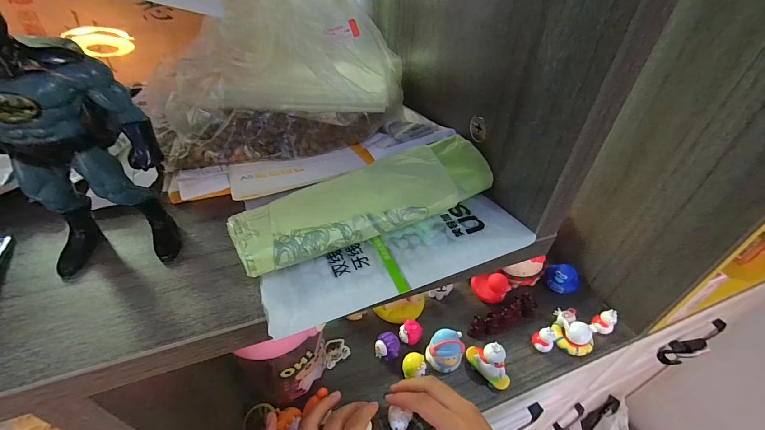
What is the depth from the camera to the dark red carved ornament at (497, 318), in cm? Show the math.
Edge pixels: (468, 335), (534, 300)
True size across the line of sight ≈ 10.1 cm
Size in pixels = √((534 − 468)² + (335 − 300)²) = 75 px
Focal length ≈ 330 px
Depth = focal length × true size ÷ size in pixels = 330 × 10.1 ÷ 75 = 44.4 cm
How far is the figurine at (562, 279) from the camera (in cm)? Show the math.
Edge pixels: (545, 279), (579, 279)
True size across the line of sight ≈ 5.1 cm
Size in pixels = 579 − 545 = 34 px
Depth = focal length × true size ÷ size in pixels = 330 × 5.1 ÷ 34 = 49.5 cm
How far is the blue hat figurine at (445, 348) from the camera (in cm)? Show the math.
Edge pixels: (445, 328), (445, 373)
True size across the line of sight ≈ 5.4 cm
Size in pixels = 373 − 328 = 45 px
Depth = focal length × true size ÷ size in pixels = 330 × 5.4 ÷ 45 = 39.6 cm
